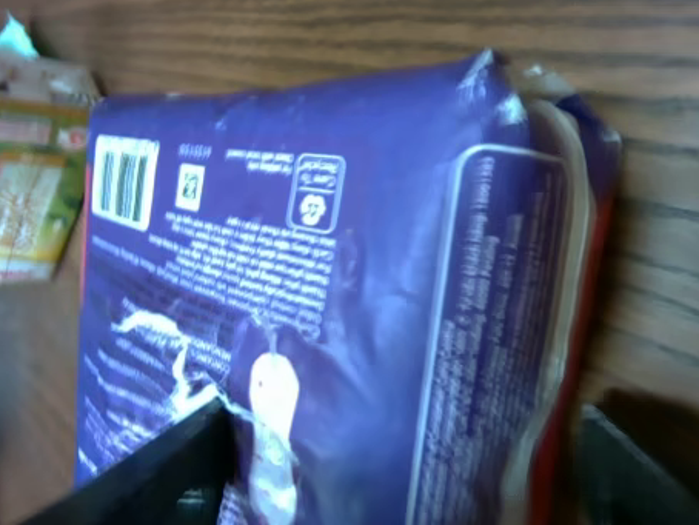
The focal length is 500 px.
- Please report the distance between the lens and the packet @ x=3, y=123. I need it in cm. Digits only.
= 21.5
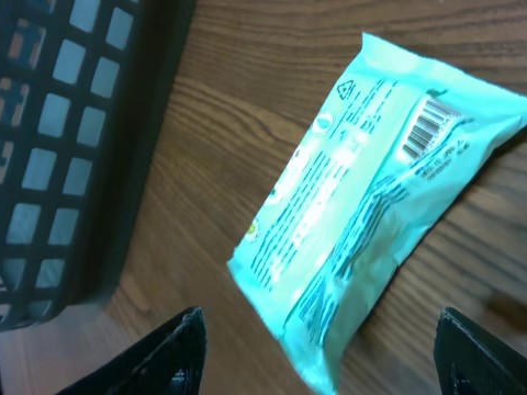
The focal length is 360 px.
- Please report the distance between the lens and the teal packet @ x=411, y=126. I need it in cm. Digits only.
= 12.8
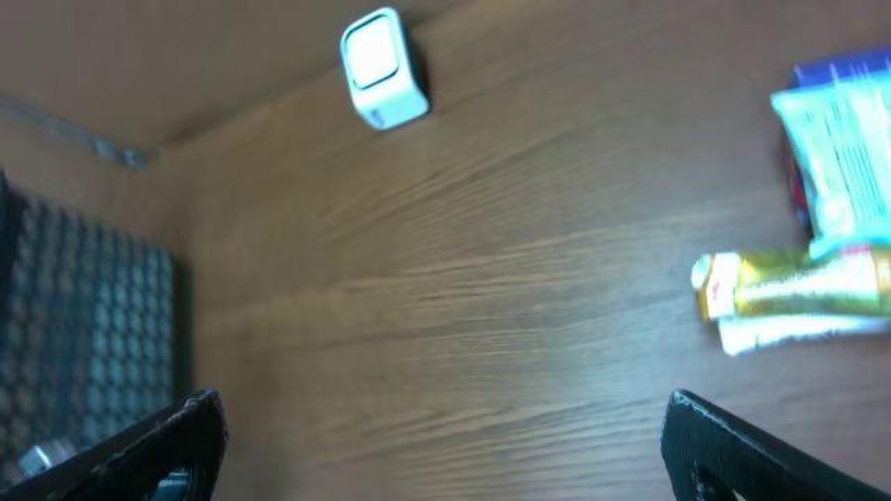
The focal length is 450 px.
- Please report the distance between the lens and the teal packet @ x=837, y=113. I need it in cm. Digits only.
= 31.6
